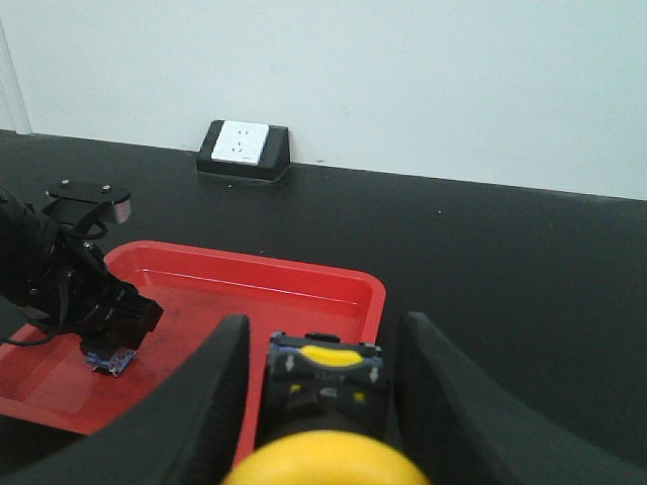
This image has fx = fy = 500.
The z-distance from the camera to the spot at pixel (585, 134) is 793 mm.
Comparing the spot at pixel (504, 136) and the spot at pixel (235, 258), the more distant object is the spot at pixel (504, 136).
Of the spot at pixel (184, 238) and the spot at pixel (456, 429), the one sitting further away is the spot at pixel (184, 238).
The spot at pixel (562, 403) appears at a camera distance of 454 mm.
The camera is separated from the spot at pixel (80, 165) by 912 mm.
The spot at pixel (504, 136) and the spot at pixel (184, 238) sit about 533 mm from each other.
